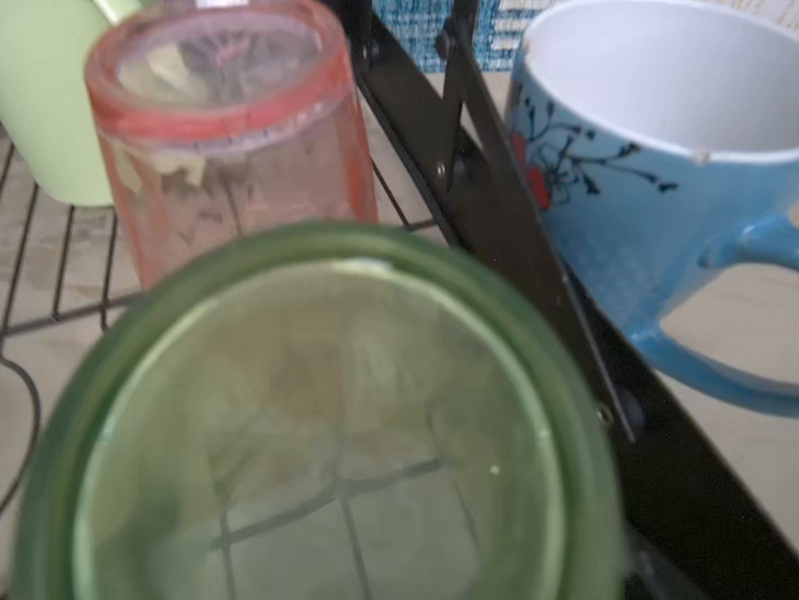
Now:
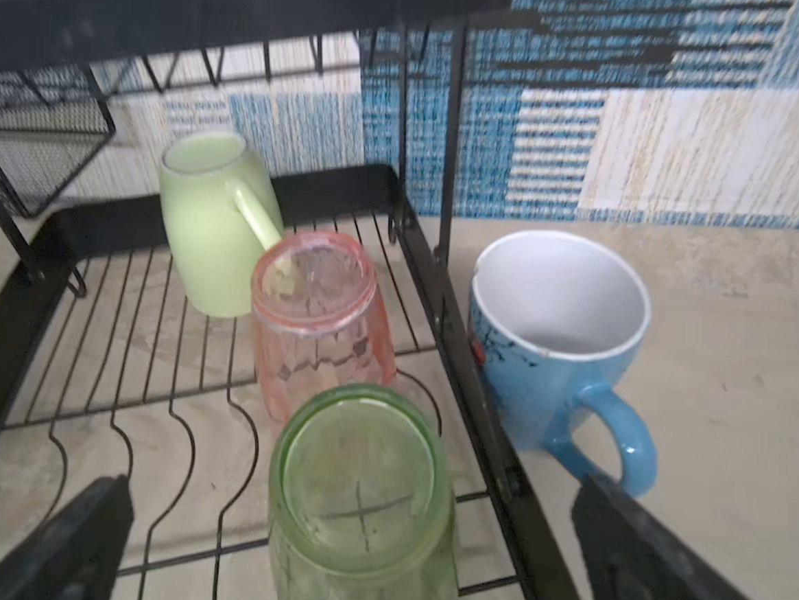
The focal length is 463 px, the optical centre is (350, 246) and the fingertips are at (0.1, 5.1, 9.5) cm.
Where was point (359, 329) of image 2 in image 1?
[322, 145]
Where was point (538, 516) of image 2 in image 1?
[706, 469]
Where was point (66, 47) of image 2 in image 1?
out of view
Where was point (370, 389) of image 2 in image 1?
[347, 234]
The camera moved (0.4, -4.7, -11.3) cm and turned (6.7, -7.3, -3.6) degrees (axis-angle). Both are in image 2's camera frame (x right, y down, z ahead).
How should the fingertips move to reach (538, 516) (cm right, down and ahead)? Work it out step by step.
Match in image 1: (706, 469)
Lens distortion: small
With the camera's turn undone = (706, 469) rotated by (-6.7, 7.3, 3.6) degrees = (824, 603)
Parallax in x = 824 - 538 = 286 px
Pixels from centre = 824 - 350 = 474 px
Depth = (focal length * move right - pixels from centre * move ahead) / parallax = (463 * 0.4 - 474 * (-11.3)) / 286 = (185.2 - (-5356.2)) / 286 = 5541.4 / 286 = 19.4 cm
Right of the camera ~ 7.9 cm
Down from the camera ~ 10.6 cm
Offset = (right, down, depth) - fingertips = (7.9, 10.6, 19.4) - (0.1, 5.1, 9.5) = (7.8, 5.5, 9.9) cm
Between the fingers? no
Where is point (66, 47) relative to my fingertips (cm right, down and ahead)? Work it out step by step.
Match in image 1: out of view, so can't triangulate
Depth ~ 12.0 cm
Right of the camera ~ -7.4 cm
Down from the camera ~ -4.8 cm
Offset = (right, down, depth) - fingertips = (-7.4, -4.8, 12.0) - (0.1, 5.1, 9.5) = (-7.5, -9.9, 2.5) cm
Between the fingers? no
